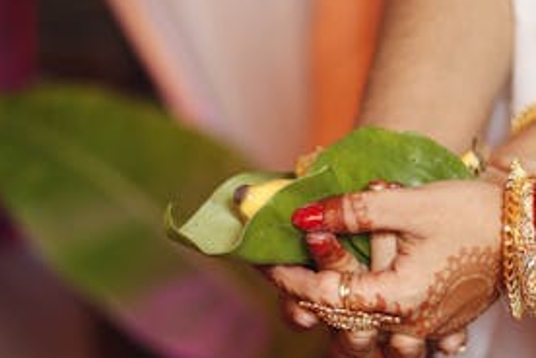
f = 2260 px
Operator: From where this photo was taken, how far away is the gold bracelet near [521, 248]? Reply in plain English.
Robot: The camera is separated from the gold bracelet near [521, 248] by 35.0 inches.
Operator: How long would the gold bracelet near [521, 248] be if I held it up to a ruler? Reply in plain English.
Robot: Measured end to end, the gold bracelet near [521, 248] is approximately 2.3 inches.
